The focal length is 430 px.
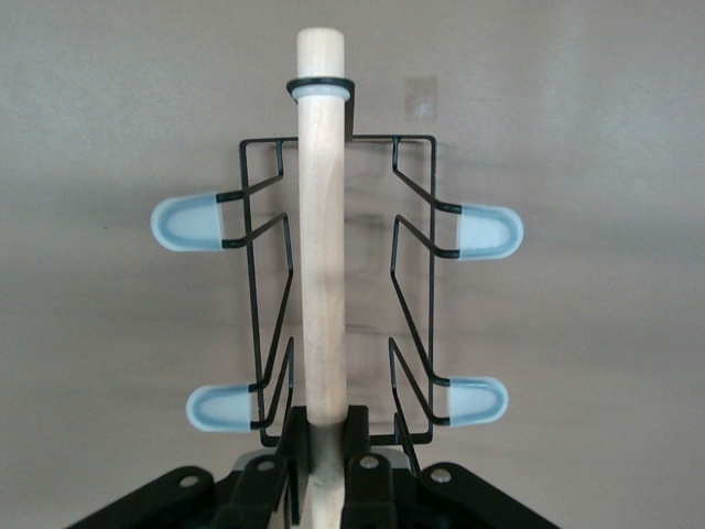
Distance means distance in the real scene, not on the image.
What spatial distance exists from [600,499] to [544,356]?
0.496 feet

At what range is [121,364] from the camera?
34.9cm

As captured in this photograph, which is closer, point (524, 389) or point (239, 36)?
point (239, 36)

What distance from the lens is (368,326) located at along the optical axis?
1.113 ft

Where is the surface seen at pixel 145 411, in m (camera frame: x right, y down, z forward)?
(-0.178, 0.120, 0.359)

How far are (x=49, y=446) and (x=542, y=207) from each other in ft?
1.491

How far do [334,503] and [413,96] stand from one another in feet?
0.845

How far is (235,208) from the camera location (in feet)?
1.032

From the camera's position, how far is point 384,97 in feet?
0.981

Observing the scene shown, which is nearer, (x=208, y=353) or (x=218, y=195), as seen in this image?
(x=218, y=195)

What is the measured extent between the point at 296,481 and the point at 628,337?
1.036ft

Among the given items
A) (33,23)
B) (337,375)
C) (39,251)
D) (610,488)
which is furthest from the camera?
(610,488)

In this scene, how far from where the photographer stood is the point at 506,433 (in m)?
0.360

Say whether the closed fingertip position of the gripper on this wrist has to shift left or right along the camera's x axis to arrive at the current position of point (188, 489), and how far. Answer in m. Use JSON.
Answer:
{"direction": "left", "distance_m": 0.031}

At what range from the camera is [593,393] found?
35.1 cm

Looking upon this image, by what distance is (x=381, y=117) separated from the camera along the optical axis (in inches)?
11.90

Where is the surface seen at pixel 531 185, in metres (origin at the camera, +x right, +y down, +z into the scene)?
(0.129, -0.061, 0.312)

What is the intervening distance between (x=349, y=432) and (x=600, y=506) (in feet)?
1.177

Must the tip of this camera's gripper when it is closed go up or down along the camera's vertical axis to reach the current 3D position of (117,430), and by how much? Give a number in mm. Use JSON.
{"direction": "down", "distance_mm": 76}

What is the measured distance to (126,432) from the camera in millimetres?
363

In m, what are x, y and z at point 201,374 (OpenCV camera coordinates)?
(-0.127, 0.086, 0.350)

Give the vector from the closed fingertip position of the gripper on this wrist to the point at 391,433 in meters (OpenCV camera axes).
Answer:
(0.041, 0.077, 0.196)

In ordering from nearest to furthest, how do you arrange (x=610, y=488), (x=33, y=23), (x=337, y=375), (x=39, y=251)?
(x=337, y=375)
(x=33, y=23)
(x=39, y=251)
(x=610, y=488)

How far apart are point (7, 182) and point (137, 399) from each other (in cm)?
19.4

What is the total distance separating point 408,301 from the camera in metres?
0.334

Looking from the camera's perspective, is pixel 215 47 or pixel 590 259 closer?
pixel 215 47

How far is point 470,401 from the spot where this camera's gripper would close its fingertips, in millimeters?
57
